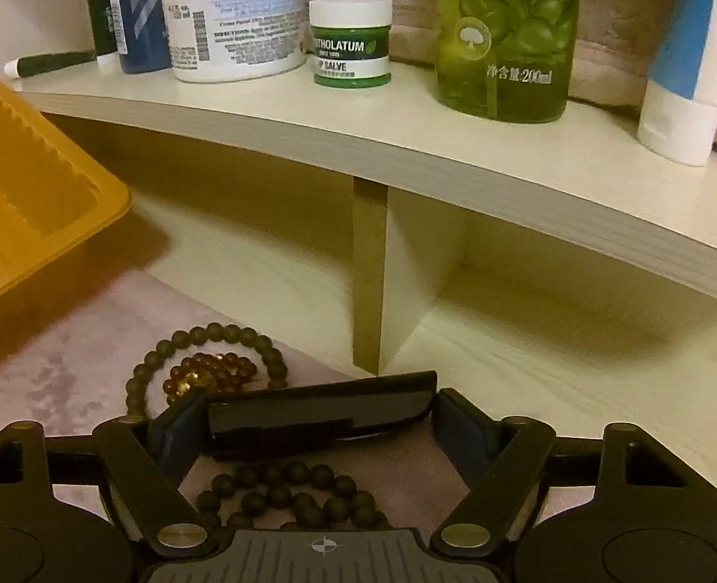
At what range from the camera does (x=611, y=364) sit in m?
0.199

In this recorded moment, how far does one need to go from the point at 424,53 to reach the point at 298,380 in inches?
5.78

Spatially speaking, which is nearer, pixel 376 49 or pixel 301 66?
pixel 376 49

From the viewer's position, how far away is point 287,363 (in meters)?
0.194

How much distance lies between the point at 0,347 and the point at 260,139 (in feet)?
0.560

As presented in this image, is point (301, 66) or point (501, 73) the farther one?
point (301, 66)

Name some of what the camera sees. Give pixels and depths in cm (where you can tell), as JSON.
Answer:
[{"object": "curved shelf", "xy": [389, 144], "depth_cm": 12.8}, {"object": "pinkish plush cloth", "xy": [21, 402], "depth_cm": 16.9}, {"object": "dark bead strand", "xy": [298, 499]}, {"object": "white cream jar", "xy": [234, 22], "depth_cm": 16.7}, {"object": "small green-labelled pot", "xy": [351, 41], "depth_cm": 15.9}, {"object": "amber bead bracelet", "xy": [208, 373]}]

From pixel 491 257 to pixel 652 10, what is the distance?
14.7 cm

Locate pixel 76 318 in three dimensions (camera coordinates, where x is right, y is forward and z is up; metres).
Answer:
(-0.140, 0.211, -0.015)

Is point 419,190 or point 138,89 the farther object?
point 138,89

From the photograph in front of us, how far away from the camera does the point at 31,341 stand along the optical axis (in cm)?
19.7

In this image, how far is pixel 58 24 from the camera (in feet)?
0.967

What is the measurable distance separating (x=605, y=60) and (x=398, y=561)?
176 mm

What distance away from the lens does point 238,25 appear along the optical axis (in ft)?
0.551

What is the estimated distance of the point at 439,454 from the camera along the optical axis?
0.531ft

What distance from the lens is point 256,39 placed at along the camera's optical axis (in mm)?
175

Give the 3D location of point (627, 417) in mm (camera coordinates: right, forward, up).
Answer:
(113, 175, -53)

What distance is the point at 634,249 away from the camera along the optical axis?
0.337ft
